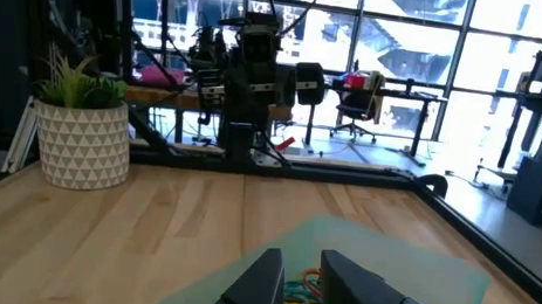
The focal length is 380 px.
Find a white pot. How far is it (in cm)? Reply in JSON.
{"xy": [84, 159], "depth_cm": 56.2}
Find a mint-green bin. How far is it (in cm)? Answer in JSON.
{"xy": [433, 277], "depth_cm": 39.0}
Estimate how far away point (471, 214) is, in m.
3.09
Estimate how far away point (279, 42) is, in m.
0.58
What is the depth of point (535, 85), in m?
3.62
